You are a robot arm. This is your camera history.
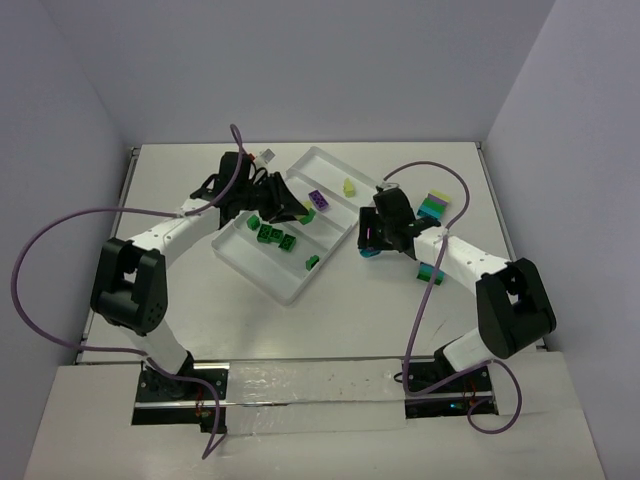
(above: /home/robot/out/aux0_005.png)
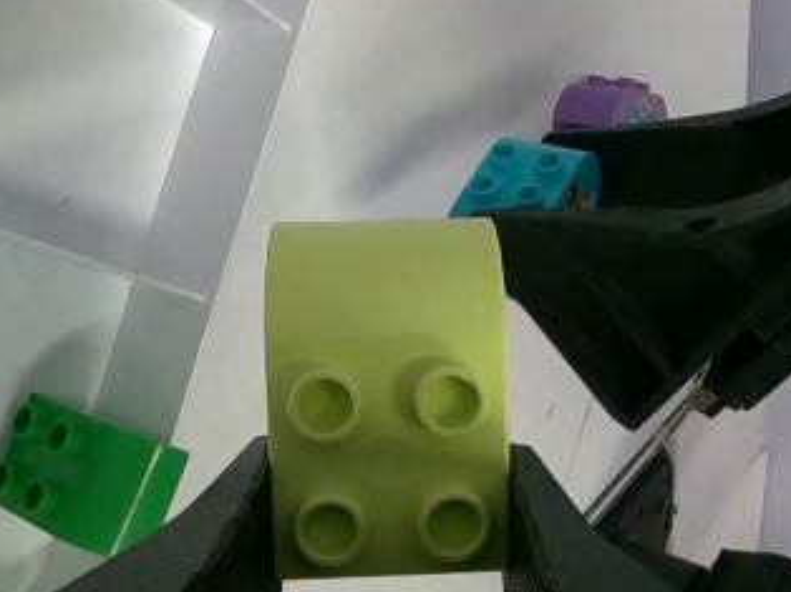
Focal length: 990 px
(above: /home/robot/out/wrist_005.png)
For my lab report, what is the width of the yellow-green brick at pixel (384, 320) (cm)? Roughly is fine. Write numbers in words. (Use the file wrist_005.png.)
three centimetres
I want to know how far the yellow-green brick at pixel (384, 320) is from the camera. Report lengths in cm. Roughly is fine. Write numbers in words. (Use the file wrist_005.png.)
thirteen centimetres
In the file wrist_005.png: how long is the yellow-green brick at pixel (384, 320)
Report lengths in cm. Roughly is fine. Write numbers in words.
five centimetres
